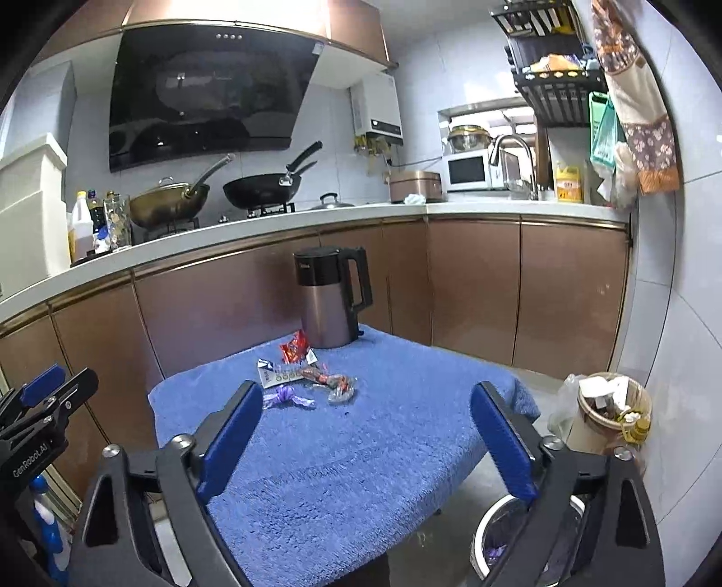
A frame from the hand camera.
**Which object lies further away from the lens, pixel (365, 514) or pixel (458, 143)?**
Pixel (458, 143).

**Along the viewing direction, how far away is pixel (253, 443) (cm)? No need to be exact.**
Approximately 38cm.

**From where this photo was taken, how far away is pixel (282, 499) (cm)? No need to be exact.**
Approximately 27cm.

